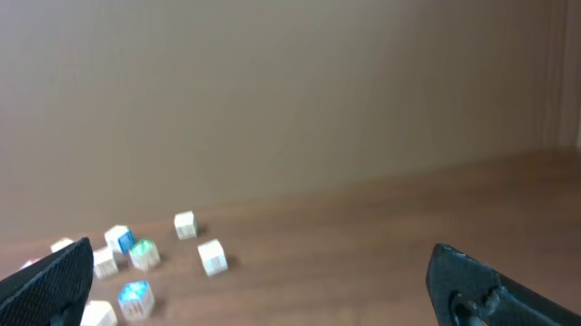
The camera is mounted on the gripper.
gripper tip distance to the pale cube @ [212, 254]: 408 mm
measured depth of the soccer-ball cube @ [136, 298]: 416 mm
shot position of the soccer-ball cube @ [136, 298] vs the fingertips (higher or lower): Lower
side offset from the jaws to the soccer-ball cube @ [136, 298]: Left by 150 mm
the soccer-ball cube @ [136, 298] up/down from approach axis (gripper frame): Down by 284 mm
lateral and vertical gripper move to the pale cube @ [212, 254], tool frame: Left by 67 mm, then down by 278 mm
